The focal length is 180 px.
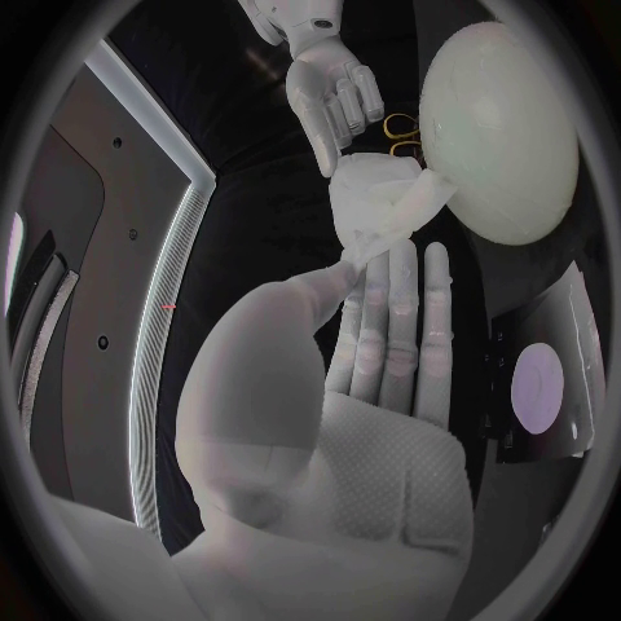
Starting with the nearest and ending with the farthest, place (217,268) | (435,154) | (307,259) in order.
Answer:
(435,154)
(307,259)
(217,268)

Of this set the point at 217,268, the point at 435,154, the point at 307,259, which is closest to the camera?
the point at 435,154

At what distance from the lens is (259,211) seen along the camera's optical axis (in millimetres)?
989

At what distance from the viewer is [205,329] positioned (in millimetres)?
962

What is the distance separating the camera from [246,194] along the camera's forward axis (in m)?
1.09

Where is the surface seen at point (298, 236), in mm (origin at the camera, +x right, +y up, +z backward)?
(-71, 301, -837)

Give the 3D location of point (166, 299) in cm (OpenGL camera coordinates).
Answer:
(-113.5, 7.6, -108.5)

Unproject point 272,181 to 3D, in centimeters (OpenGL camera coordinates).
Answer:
(-26.1, 67.9, -100.8)

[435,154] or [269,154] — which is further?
[269,154]

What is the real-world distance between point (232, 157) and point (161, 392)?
1652mm

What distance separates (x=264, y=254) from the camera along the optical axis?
0.90m

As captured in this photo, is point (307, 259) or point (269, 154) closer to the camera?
point (307, 259)

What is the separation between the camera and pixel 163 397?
1.01 meters

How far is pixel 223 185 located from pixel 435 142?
1.67m

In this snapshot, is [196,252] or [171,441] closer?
[171,441]

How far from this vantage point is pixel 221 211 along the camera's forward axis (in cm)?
117.2

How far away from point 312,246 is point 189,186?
1228mm

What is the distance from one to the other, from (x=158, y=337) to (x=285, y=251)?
1.13m

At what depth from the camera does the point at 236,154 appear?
114.7cm

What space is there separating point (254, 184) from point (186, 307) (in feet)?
2.83

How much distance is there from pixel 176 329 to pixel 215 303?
0.48 m

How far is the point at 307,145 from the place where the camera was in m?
0.96

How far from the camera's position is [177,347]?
1.04 m
